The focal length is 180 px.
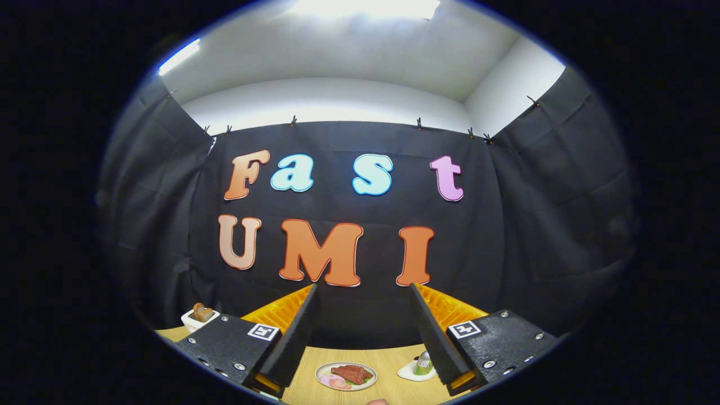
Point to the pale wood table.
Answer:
[388, 360]

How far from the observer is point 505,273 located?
0.670 m

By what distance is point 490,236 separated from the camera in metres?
0.747

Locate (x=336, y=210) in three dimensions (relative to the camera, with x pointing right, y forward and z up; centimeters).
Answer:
(-12.2, 77.9, -0.5)

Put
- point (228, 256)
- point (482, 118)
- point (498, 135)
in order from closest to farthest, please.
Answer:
point (228, 256)
point (498, 135)
point (482, 118)

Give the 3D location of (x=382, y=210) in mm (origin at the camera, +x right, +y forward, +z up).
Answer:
(75, 789, -5)

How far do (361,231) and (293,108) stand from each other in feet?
4.321

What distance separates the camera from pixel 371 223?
77.3cm

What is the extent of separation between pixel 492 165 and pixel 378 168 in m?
0.660

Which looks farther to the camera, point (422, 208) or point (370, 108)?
point (370, 108)

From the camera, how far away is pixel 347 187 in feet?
2.651

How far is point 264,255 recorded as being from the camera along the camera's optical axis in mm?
719

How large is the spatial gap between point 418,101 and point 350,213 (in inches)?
61.07

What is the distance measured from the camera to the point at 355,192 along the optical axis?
802 millimetres

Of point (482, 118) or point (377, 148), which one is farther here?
point (482, 118)

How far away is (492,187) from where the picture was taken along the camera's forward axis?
80.2 cm

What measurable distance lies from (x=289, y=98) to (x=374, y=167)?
49.30 inches

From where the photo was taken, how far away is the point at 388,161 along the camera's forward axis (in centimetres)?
85.4
